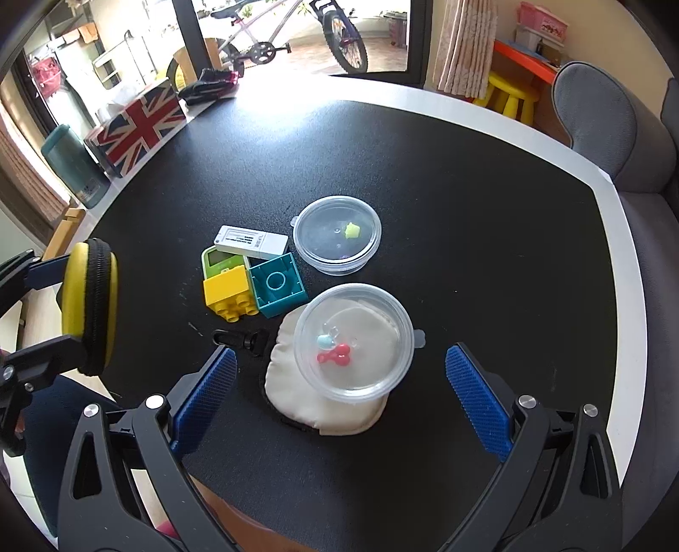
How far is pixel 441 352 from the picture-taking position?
0.508 feet

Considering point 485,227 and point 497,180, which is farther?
point 497,180

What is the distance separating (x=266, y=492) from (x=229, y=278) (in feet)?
0.47

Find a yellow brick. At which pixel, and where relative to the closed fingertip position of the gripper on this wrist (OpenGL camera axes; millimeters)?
(229,295), offset (-68, 24, -20)

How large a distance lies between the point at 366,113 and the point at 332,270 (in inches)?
9.59

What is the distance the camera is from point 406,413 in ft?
0.46

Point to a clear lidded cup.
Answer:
(354, 336)

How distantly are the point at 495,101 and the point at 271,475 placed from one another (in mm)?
1502

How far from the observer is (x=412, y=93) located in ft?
1.04

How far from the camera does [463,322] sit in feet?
0.53

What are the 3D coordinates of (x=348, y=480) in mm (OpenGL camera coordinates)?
(5, -124, -122)

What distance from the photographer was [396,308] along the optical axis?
0.13 m

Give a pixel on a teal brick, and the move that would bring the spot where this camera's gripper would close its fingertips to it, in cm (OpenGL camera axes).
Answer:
(278, 289), offset (-3.9, 2.8, -3.1)

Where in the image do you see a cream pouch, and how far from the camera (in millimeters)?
(297, 395), 135 millimeters

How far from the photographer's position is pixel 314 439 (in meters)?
0.14

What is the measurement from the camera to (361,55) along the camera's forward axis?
123.3cm

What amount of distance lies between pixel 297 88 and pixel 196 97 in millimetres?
202

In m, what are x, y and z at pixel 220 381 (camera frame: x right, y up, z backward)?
(-0.048, -0.043, -0.091)

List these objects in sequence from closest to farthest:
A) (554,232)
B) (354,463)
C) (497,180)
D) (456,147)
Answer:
1. (354,463)
2. (554,232)
3. (497,180)
4. (456,147)

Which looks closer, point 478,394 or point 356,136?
point 478,394

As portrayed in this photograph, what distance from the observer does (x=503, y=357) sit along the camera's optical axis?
148 mm
